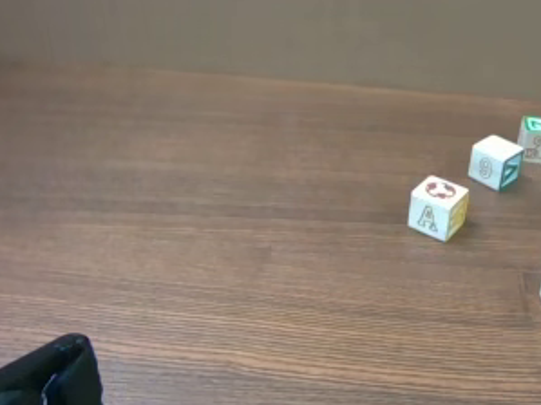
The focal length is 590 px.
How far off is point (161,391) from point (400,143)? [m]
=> 0.294 metres
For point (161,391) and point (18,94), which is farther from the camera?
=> Point (18,94)
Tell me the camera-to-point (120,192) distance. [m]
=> 0.455 metres
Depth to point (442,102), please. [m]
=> 0.572 metres
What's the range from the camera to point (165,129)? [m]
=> 0.539 metres
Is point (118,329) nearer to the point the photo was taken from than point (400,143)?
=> Yep
